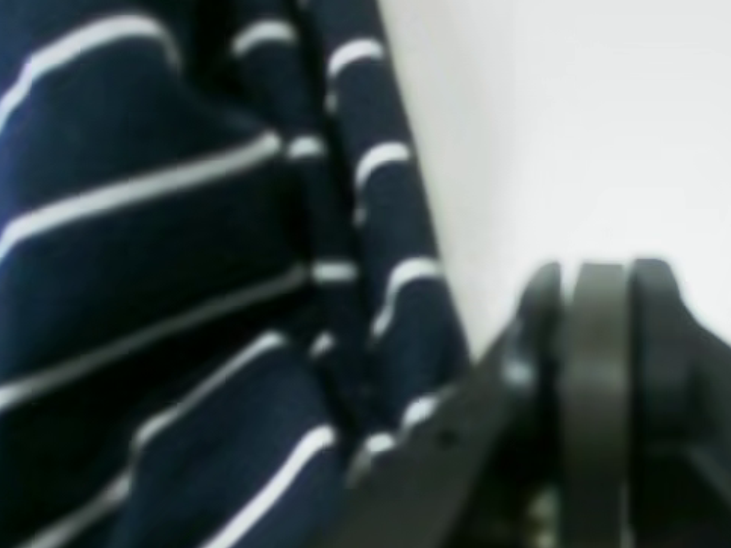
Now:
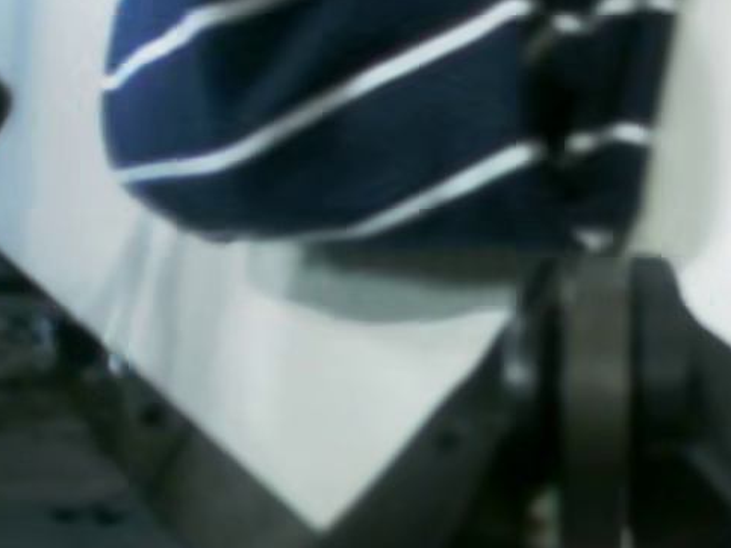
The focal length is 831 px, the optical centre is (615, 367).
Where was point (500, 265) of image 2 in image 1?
out of view
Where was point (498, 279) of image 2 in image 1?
out of view
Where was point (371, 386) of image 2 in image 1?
out of view
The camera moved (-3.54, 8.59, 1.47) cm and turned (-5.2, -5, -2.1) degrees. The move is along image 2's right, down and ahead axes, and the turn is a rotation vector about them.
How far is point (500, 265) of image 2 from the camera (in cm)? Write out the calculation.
Same point in image 1: out of view, so can't triangulate
Estimated depth ≈ 21.6 cm
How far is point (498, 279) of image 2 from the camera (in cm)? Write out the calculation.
Same point in image 1: out of view, so can't triangulate
Estimated depth ≈ 21.5 cm
